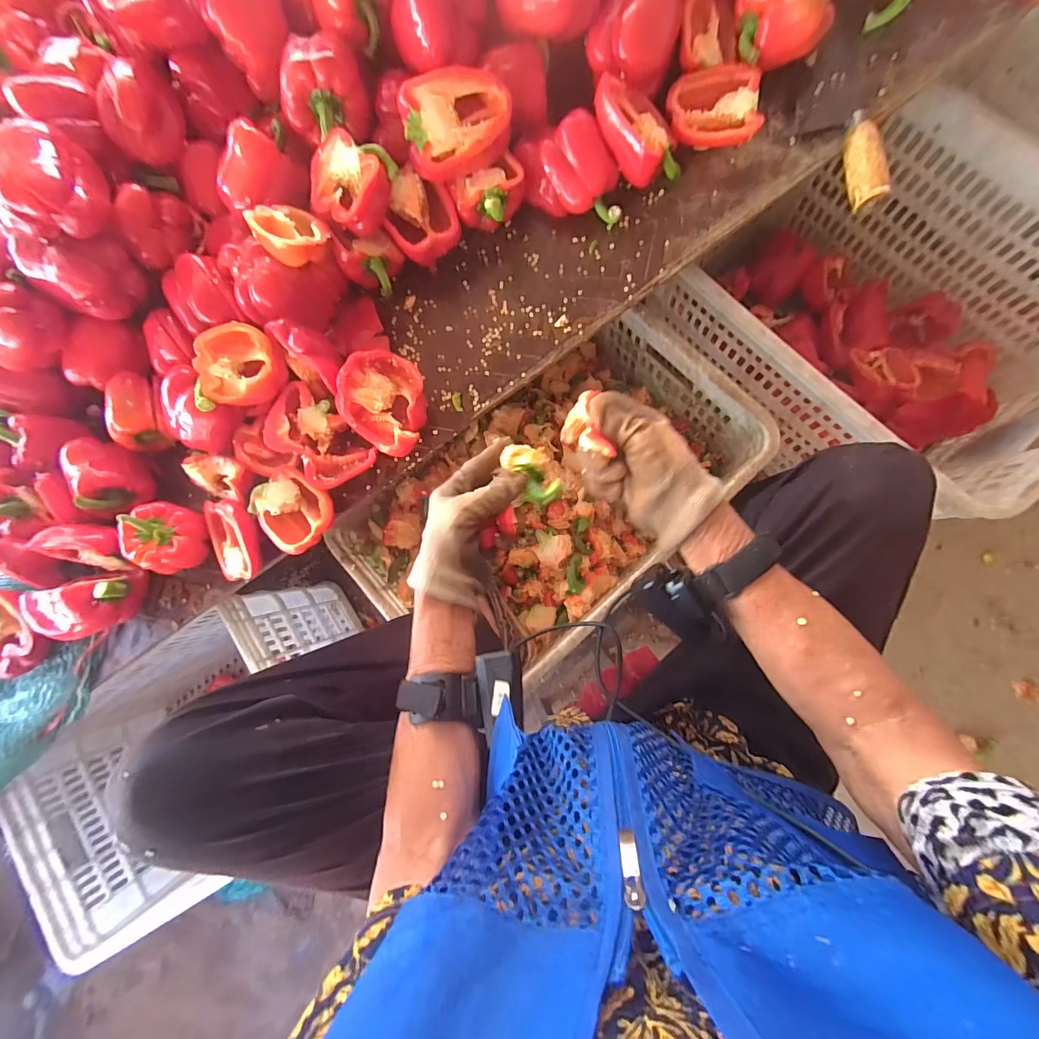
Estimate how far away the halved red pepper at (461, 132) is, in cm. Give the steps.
Edge pixels: (449, 66), (448, 183)
True size ≈ 12.2 cm
Size in pixels = √((449 - 448)² + (183 - 66)²) = 117 px
Focal length ≈ 440 px
Depth = focal length × true size / size in pixels = 440 × 12.2 / 117 = 45.9 cm
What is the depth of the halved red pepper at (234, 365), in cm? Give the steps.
Edge pixels: (192, 364), (286, 364)
True size ≈ 10.5 cm
Size in pixels = 286 - 192 = 94 px
Depth = focal length × true size / size in pixels = 440 × 10.5 / 94 = 49.1 cm
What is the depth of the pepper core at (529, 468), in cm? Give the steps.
Edge pixels: (513, 444), (550, 502)
True size ≈ 6.3 cm
Size in pixels = √((550 - 513)² + (502 - 444)²) = 69 px
Depth = focal length × true size / size in pixels = 440 × 6.3 / 69 = 40.2 cm
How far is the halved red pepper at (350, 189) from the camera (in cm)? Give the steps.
Edge pixels: (347, 131), (348, 232)
True size ≈ 11.0 cm
Size in pixels = √((348 - 347)² + (232 - 131)²) = 101 px
Depth = focal length × true size / size in pixels = 440 × 11.0 / 101 = 47.9 cm
